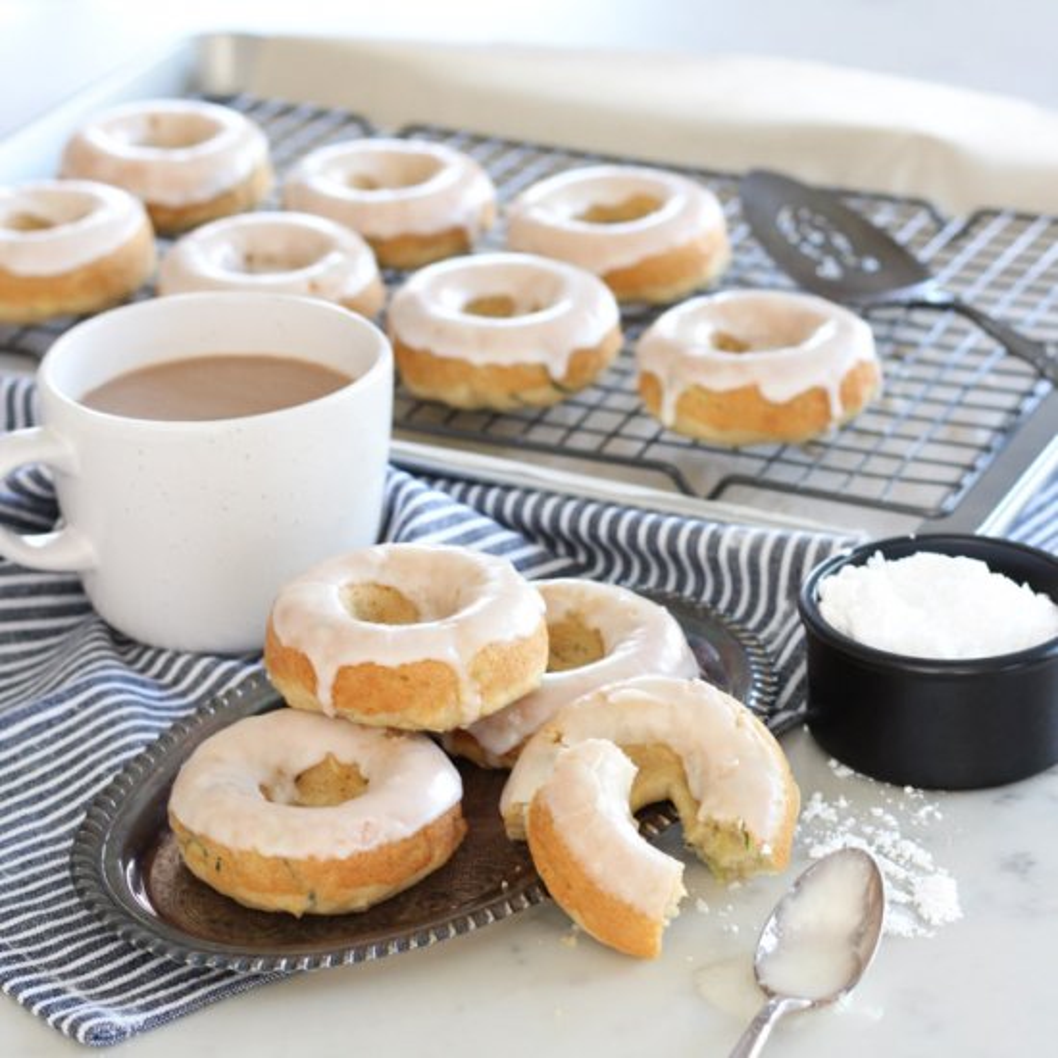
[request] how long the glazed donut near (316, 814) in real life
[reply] 8.0 cm
